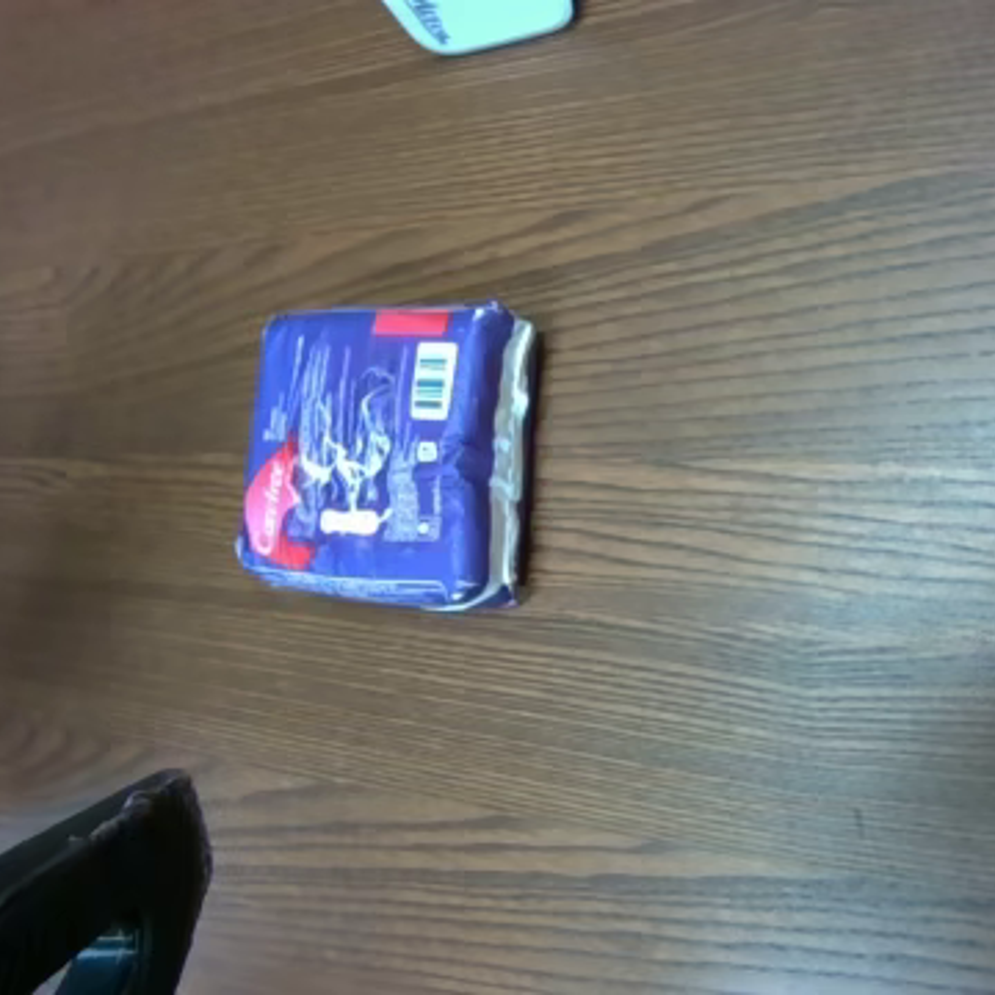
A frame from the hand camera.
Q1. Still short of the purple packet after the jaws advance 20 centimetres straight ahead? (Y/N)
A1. Y

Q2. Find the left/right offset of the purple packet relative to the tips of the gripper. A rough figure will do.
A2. 10 centimetres left

